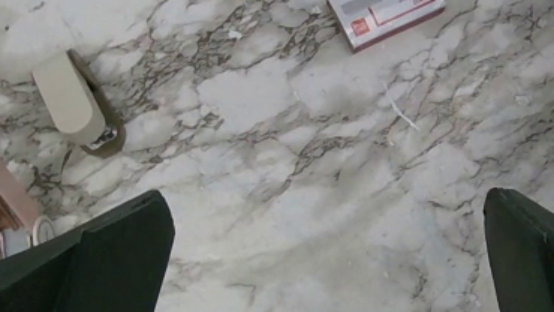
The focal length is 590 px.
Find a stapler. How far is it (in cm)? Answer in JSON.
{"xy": [78, 107], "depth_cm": 31.9}
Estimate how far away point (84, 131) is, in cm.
31.7
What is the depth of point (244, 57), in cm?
37.6
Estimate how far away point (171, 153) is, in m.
0.361
